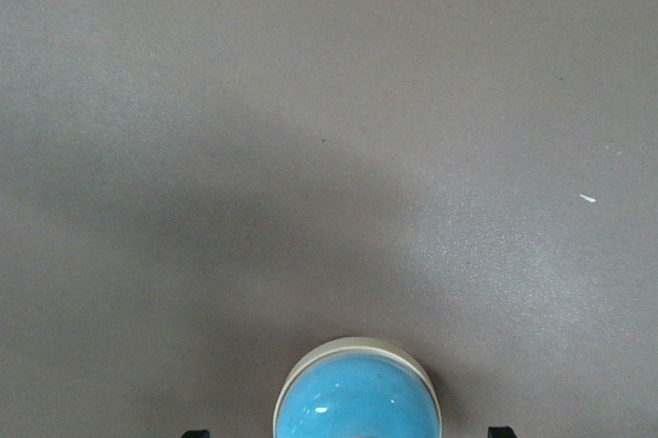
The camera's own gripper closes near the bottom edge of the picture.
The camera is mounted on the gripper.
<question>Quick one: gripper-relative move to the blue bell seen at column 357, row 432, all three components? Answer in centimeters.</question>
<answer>Right 0.3 cm / up 0.9 cm / back 1.5 cm</answer>
